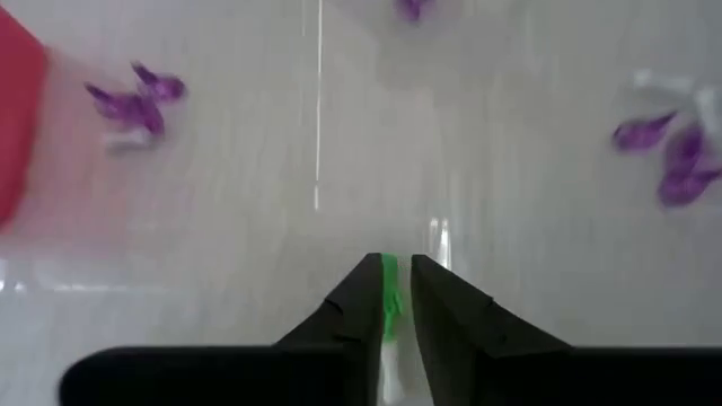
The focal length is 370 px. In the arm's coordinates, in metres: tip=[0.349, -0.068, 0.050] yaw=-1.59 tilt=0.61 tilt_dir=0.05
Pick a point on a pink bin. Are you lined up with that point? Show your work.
Pink bin: pixel (24, 60)
Where the gripper would land if it went straight down: (394, 280)
Offset right in the picture ≈ -0.182 m
Offset up in the picture ≈ 0.110 m
Picture right, in the arm's axes = (cos(yaw), sin(yaw)) = (cos(-1.59), sin(-1.59)) = (-0.019, -1.000)
Picture up, in the arm's axes = (-sin(yaw), cos(yaw)) = (1.000, -0.019)
Move = offset right * picture right + offset up * picture up = -0.182 * (-0.019, -1.000) + 0.110 * (1.000, -0.019) = (0.113, 0.180) m
Goal = tip + move = (0.349, -0.068) + (0.113, 0.180) = (0.462, 0.112) m
Distance to move = sqrt(0.113^2 + 0.180^2) = 0.213 m
Lined up (within 0.02 m)? 0.213 >= 0.02, so no
